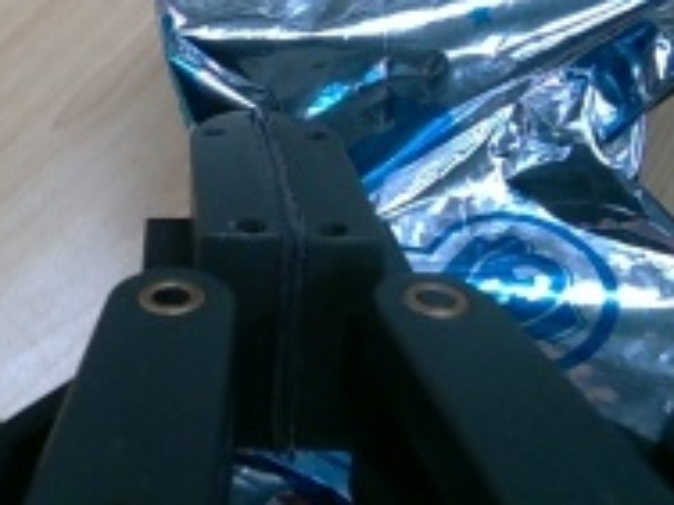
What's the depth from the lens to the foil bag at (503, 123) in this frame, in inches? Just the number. 5.8
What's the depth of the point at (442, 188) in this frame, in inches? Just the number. 5.7
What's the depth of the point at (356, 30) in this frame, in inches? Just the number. 5.6
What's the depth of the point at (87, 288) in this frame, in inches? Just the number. 11.9
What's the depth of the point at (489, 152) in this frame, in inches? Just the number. 5.8
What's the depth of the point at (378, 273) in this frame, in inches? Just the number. 3.5
